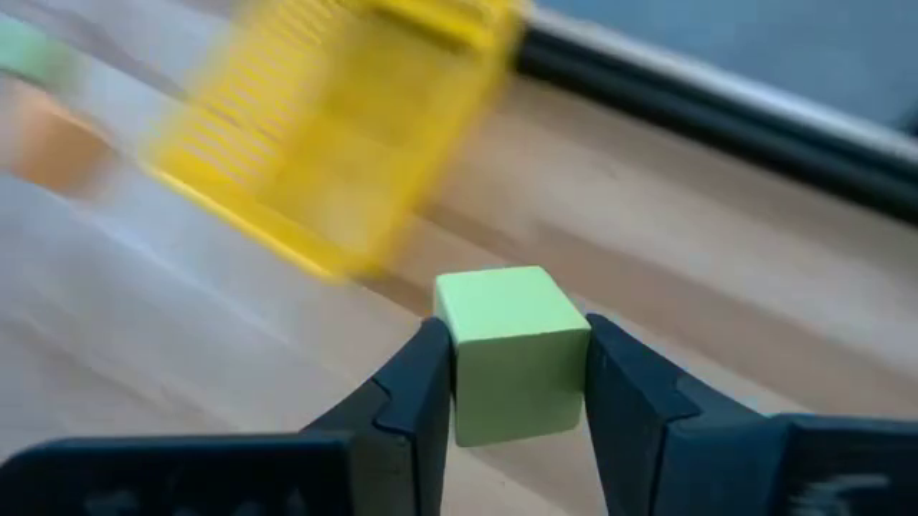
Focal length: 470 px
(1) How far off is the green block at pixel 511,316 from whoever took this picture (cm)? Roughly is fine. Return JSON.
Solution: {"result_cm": 10}
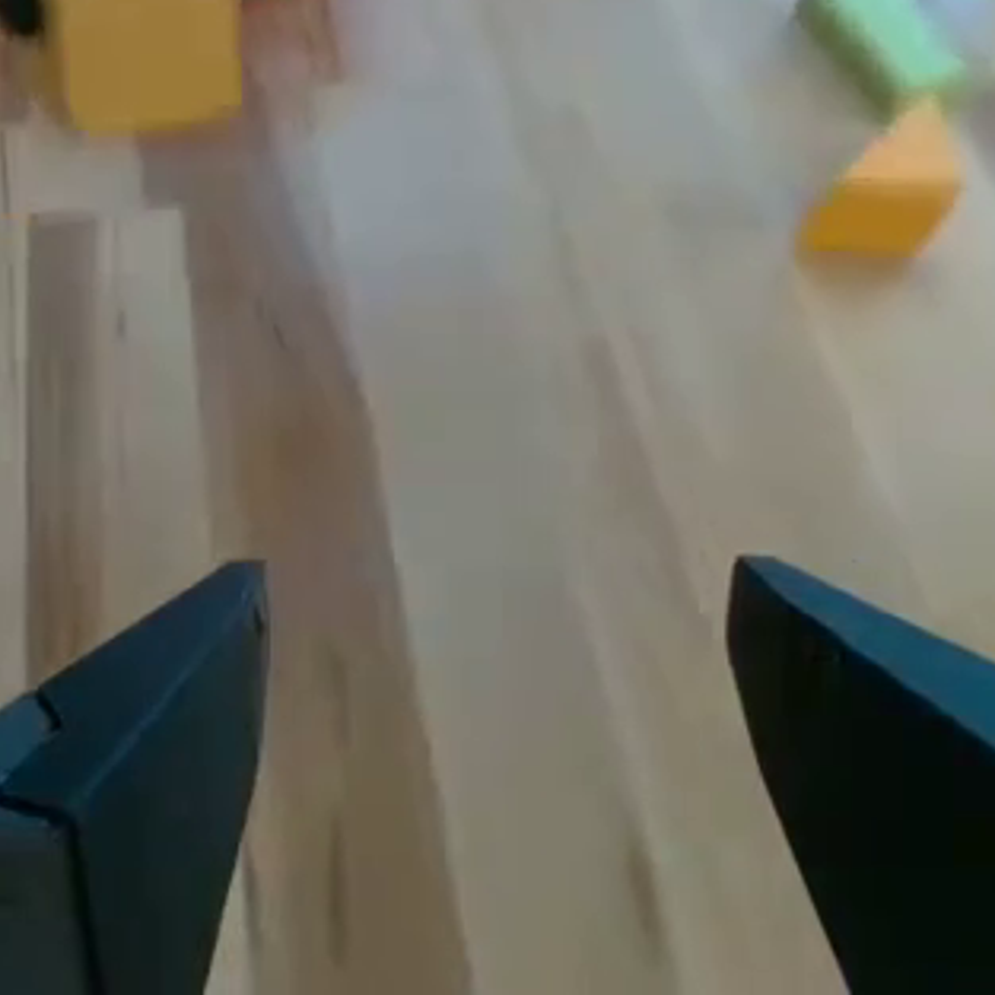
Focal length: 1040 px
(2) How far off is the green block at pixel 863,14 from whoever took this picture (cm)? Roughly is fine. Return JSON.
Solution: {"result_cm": 37}
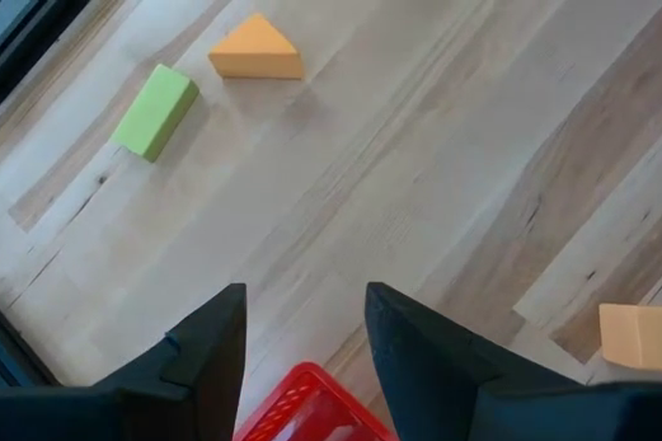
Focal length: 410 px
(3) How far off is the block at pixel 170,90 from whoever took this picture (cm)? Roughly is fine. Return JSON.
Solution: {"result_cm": 28}
